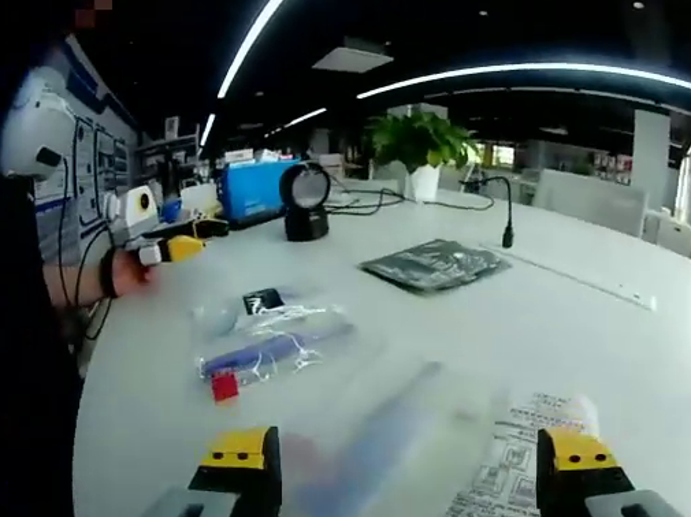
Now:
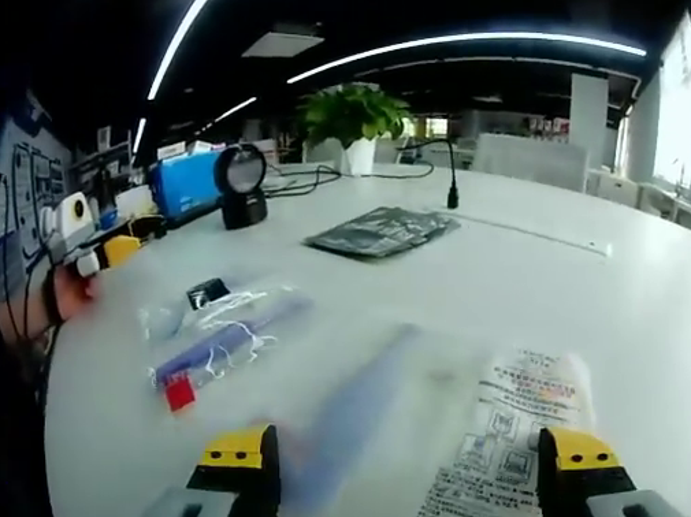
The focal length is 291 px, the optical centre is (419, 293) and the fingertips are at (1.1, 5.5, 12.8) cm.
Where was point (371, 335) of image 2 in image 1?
[409, 366]
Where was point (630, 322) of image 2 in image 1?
[656, 379]
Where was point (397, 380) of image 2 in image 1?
[427, 411]
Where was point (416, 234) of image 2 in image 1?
[467, 272]
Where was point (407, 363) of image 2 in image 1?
[437, 396]
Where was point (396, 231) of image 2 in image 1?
[447, 267]
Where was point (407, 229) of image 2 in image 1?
[458, 265]
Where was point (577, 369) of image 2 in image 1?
[585, 408]
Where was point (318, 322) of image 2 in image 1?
[362, 346]
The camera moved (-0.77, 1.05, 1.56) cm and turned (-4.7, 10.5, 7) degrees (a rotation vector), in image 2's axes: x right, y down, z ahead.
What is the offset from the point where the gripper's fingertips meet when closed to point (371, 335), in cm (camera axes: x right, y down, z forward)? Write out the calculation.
Same point in image 1: (409, 366)
Lens distortion: too large to triangulate
Estimated depth ~ 18.5 cm
Right of the camera = (x - centre x) * depth / focal length = (371 - 419) * 18.5 / 291 = -3.1 cm
Down from the camera = (y - centre y) * depth / focal length = (335 - 293) * 18.5 / 291 = 2.7 cm
From the fingertips = (right, down, depth) - fingertips = (-3.1, 2.7, 18.5) - (1.1, 5.5, 12.8) = (-4.2, -2.8, 5.7) cm
If I closed now, would that point be between the fingertips? no
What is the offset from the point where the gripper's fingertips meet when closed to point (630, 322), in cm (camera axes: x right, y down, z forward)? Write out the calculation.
Same point in image 1: (656, 379)
Lens distortion: too large to triangulate
Estimated depth ~ 19.9 cm
Right of the camera ~ 17.9 cm
Down from the camera ~ 2.5 cm
From the fingertips = (right, down, depth) - fingertips = (17.9, 2.5, 19.9) - (1.1, 5.5, 12.8) = (16.8, -3.0, 7.1) cm
If I closed now, would that point be between the fingertips? no
